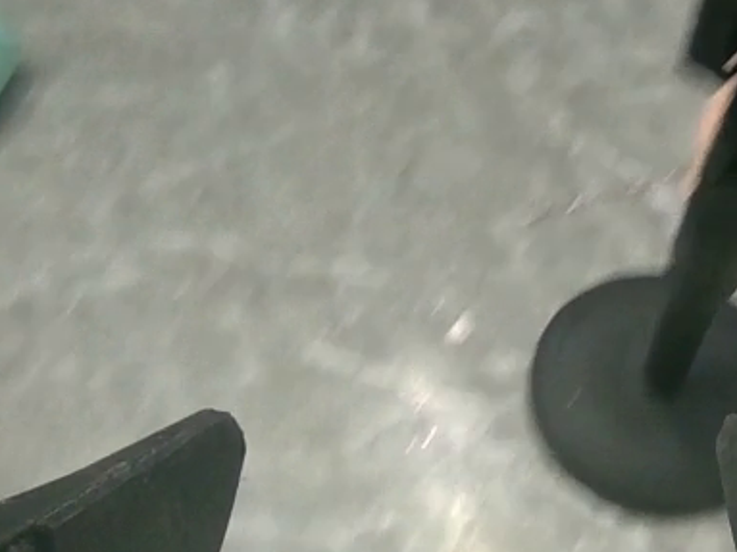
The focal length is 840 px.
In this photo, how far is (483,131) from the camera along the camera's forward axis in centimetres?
42.9

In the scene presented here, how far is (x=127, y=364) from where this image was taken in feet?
1.304

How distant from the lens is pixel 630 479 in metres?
0.317

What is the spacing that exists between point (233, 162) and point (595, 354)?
0.695 feet

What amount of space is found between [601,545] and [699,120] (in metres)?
0.223

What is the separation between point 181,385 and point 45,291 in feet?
0.290

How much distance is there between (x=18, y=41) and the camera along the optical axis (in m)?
0.512

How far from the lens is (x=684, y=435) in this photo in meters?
0.319

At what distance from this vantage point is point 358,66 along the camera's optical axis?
46.4 cm

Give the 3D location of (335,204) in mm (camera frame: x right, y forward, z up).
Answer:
(-14, 422, 34)

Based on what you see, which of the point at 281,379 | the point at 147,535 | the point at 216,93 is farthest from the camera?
the point at 216,93

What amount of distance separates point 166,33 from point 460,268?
22.7 centimetres

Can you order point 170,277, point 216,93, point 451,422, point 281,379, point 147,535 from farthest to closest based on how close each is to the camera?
point 216,93 > point 170,277 > point 281,379 > point 451,422 > point 147,535

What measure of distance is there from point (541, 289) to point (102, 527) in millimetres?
297

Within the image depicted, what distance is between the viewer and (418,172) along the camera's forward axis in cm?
42.3

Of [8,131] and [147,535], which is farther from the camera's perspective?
[8,131]

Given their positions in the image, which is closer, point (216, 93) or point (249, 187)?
point (249, 187)

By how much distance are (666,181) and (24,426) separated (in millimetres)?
316

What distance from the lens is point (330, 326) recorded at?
38.9 centimetres

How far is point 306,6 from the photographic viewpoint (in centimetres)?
49.2

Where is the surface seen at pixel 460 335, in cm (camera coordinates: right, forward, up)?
(4.2, 37.6, -2.7)

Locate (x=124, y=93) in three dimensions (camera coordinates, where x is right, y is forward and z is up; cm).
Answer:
(-12.8, 48.0, 9.7)

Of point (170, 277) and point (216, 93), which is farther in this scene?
point (216, 93)
